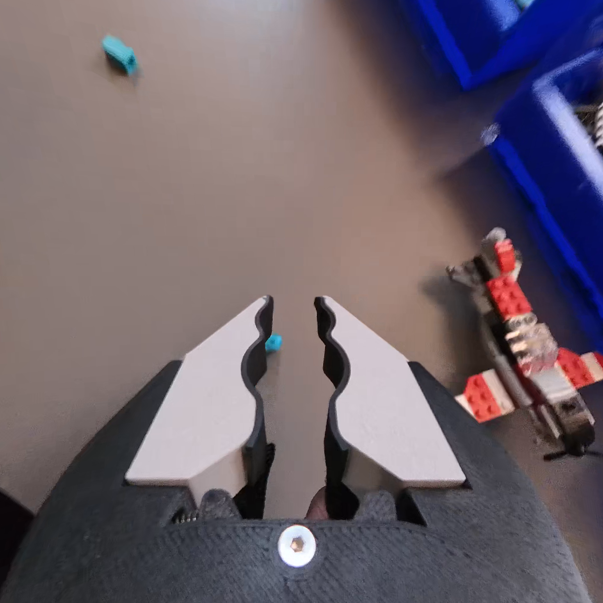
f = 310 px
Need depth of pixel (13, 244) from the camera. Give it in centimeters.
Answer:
Roughly 17.0 cm.
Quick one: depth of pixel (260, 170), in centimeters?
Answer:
About 20.2 cm from the camera.
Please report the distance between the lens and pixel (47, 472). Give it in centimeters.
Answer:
Around 15.0 cm.
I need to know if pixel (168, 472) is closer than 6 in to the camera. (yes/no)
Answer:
Yes.
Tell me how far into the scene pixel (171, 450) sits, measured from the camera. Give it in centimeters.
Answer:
It's 6.6 cm away.
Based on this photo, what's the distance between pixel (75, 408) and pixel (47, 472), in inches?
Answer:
Close to 1.3 in.
